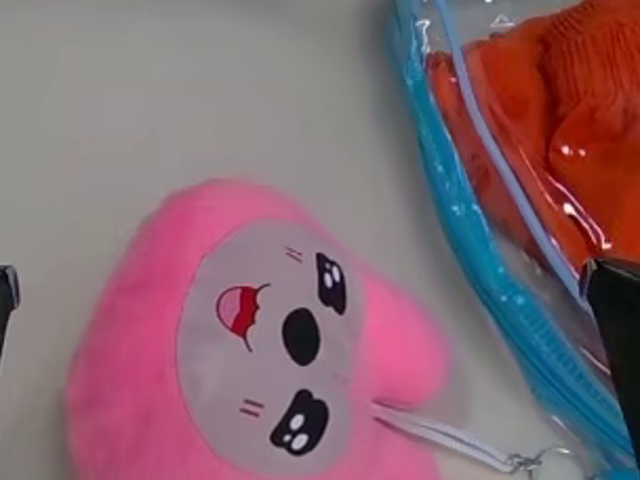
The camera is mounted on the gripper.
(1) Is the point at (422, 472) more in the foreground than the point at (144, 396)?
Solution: no
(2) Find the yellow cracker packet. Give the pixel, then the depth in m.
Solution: This photo doesn't show any yellow cracker packet.
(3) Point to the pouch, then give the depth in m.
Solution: (506, 283), 0.24 m
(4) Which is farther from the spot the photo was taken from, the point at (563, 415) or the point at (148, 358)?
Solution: The farther one is the point at (563, 415).
